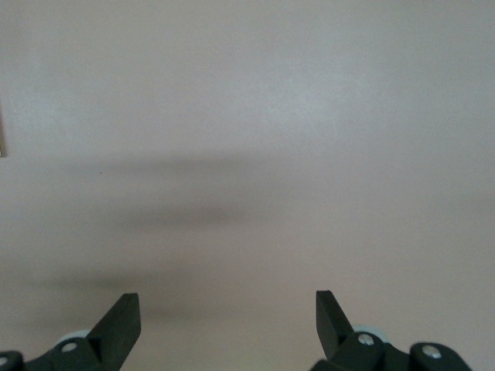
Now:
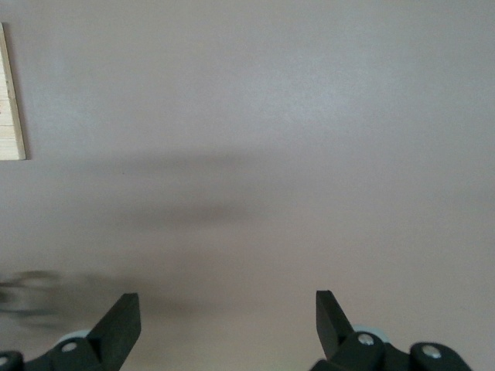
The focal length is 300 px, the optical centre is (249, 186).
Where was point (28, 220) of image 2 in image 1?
[2, 219]
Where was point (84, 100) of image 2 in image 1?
[62, 99]
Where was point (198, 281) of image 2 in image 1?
[175, 282]
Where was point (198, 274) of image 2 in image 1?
[175, 275]
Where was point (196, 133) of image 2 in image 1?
[174, 134]
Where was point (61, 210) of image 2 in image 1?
[37, 209]
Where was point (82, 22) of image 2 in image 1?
[60, 21]
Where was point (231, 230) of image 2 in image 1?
[209, 231]
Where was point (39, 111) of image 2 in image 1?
[16, 109]
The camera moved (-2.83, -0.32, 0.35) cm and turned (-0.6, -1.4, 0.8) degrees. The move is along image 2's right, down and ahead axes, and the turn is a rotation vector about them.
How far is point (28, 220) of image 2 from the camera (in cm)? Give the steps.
Match in image 1: (2, 219)
Lens distortion: small
With the camera's turn undone = (2, 219) rotated by (0.6, 1.4, -0.8) degrees = (15, 219)
Shift in x = 15 − 28 = -13 px
Pixels from centre = 15 − 249 = -234 px
Depth = (focal length × move right − pixels from centre × move ahead) ÷ shift = (300 × (-2.83) − (-234) × 0.35) ÷ (-13) = (-849 − (-81.9)) ÷ (-13) = -767.1 ÷ (-13) = 59.0 cm
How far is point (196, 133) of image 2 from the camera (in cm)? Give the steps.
Match in image 1: (174, 134)
Lens distortion: small
With the camera's turn undone = (174, 134) rotated by (0.6, 1.4, -0.8) degrees = (181, 132)
Shift in x = 181 − 196 = -15 px
Pixels from centre = 181 − 249 = -68 px
Depth = (focal length × move right − pixels from centre × move ahead) ÷ shift = (300 × (-2.83) − (-68) × 0.35) ÷ (-15) = (-849 − (-23.8)) ÷ (-15) = -825.2 ÷ (-15) = 55.0 cm
